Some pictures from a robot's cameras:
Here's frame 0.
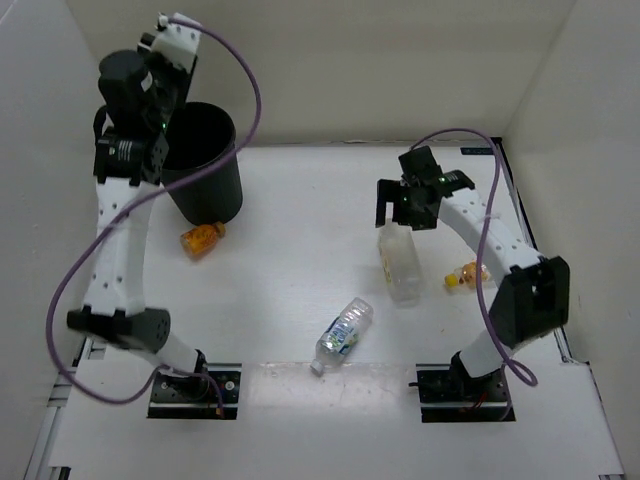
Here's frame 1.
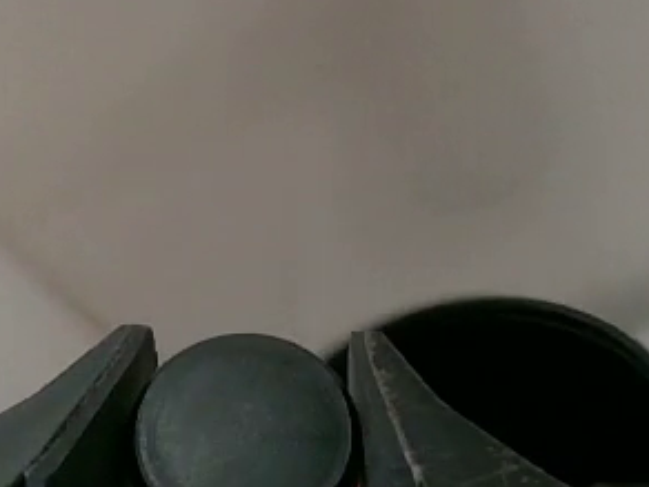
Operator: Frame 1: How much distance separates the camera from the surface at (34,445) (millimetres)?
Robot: Around 91 mm
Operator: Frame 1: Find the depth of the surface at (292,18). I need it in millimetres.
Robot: Around 493 mm
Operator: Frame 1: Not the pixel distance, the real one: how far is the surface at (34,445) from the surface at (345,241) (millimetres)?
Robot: Around 543 mm
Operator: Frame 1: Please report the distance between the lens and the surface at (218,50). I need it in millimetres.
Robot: Around 506 mm
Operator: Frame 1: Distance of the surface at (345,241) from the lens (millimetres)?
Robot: Around 632 mm
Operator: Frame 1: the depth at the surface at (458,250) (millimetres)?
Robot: Around 644 mm
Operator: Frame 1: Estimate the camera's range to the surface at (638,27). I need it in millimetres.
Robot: Around 510 mm
